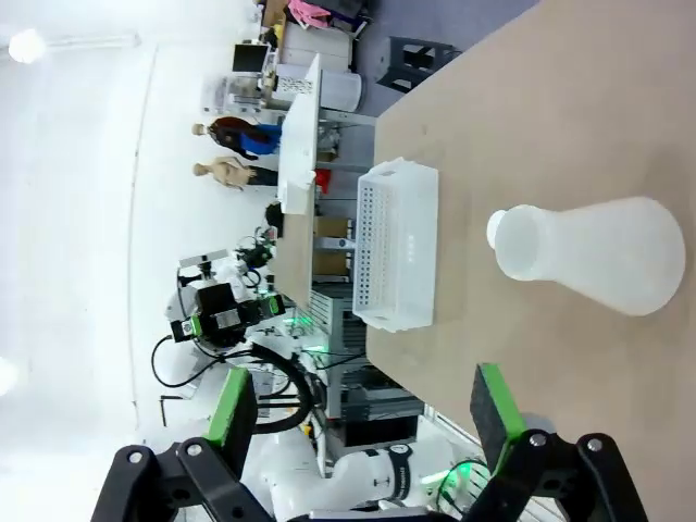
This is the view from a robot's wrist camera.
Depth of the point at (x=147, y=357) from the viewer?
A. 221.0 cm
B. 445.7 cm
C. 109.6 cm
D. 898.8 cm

B

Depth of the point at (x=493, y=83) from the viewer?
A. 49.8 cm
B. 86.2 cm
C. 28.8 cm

A

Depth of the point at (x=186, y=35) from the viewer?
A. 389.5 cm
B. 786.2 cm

A

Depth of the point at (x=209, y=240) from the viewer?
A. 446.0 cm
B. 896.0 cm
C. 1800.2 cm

A

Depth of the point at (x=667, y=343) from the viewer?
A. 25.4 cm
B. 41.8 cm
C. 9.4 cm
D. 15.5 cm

A

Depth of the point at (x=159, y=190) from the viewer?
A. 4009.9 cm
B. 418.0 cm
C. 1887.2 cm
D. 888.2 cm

B

